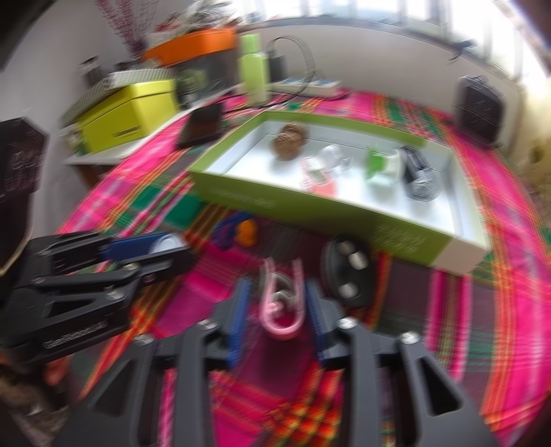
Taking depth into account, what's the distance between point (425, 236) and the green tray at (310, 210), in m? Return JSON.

{"answer_m": 0.078}

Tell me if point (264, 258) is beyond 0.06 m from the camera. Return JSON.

{"answer": true}

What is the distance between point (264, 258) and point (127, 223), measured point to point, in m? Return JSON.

{"answer_m": 0.162}

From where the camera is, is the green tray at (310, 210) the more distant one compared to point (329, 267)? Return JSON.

{"answer": true}

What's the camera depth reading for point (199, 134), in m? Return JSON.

{"answer_m": 0.282}

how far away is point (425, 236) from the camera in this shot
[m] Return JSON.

{"answer_m": 0.106}

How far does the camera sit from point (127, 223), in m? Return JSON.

{"answer_m": 0.191}

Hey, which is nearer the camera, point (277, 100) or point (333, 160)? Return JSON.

{"answer": "point (333, 160)"}

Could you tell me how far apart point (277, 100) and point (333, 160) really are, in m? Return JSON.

{"answer_m": 0.293}

